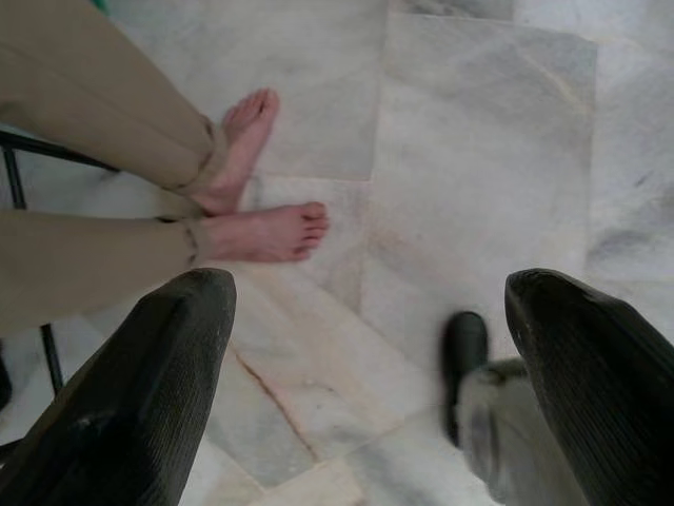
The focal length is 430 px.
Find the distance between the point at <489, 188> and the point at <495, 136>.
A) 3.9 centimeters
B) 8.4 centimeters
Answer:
B) 8.4 centimeters
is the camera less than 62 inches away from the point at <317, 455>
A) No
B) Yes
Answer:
B) Yes
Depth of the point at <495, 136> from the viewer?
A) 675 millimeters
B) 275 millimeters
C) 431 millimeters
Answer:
A) 675 millimeters
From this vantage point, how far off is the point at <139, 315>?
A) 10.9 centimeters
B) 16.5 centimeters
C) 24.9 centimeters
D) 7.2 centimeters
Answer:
D) 7.2 centimeters
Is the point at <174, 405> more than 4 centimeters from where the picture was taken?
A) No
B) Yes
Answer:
B) Yes
